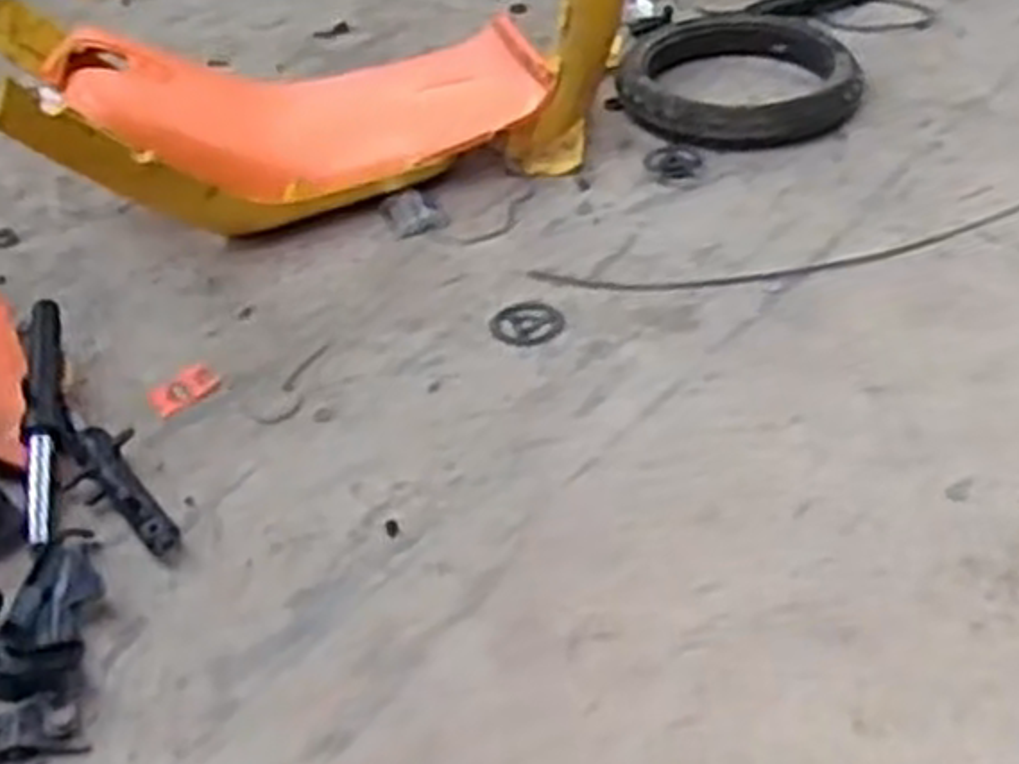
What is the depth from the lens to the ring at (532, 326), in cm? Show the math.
Opposite edges: (490, 333), (563, 314)
Real size parallel to the image plane ≈ 9.0 cm
Apparent size = sqrt((563 - 490)^2 + (333 - 314)^2) = 75 px
Focal length ≈ 1320 px
Depth = focal length * real size / apparent size = 1320 * 9.0 / 75 = 158.4 cm
